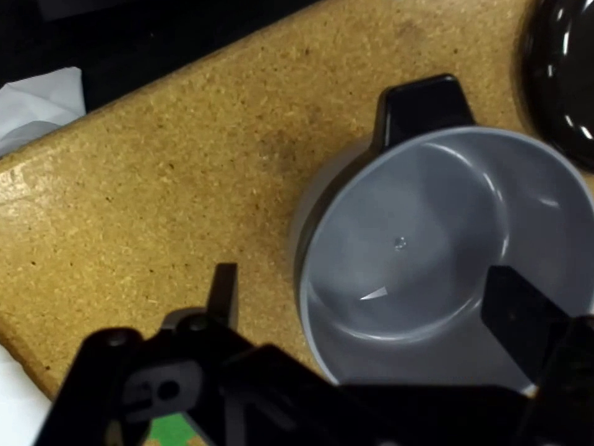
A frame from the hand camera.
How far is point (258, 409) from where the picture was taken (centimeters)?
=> 8.8 cm
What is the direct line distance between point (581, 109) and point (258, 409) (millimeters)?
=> 215 mm
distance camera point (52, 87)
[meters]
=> 0.821 m
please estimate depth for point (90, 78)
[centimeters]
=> 86.0 cm
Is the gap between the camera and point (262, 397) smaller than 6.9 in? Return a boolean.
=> True
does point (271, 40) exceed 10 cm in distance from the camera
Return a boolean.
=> True
